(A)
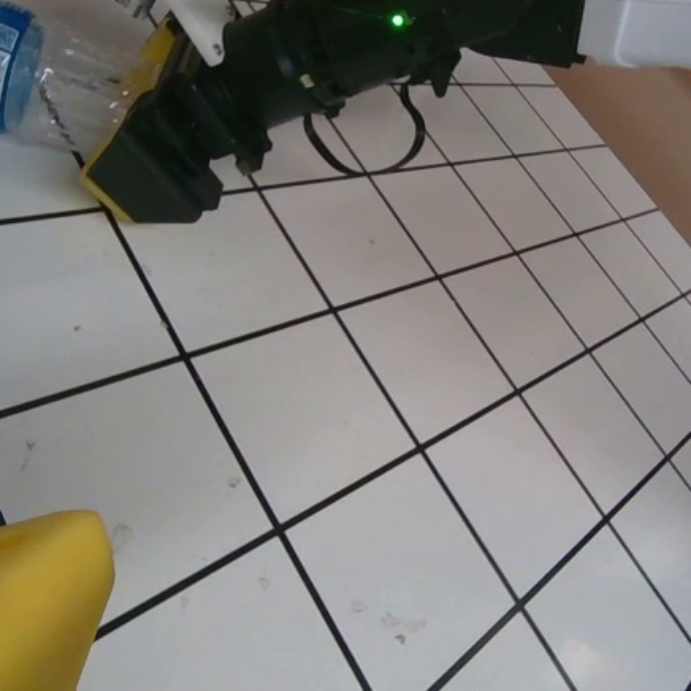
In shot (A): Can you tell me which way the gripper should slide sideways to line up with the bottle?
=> left
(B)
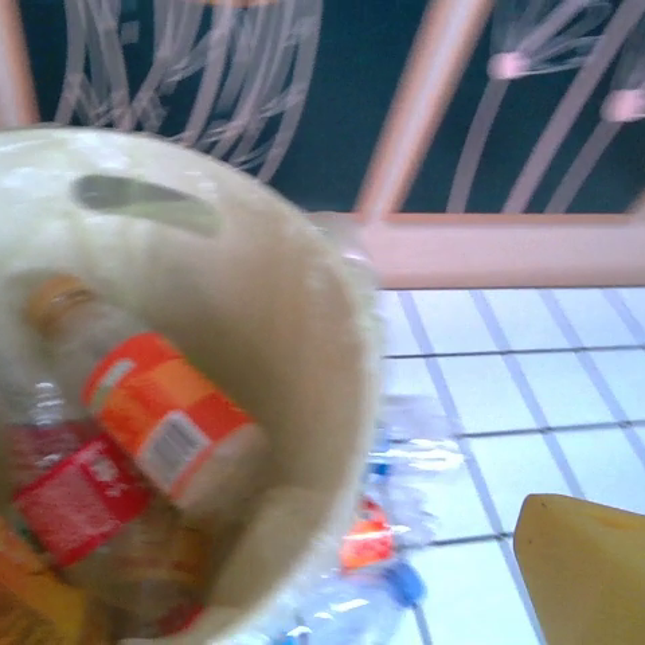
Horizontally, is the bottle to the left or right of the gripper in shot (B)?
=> left
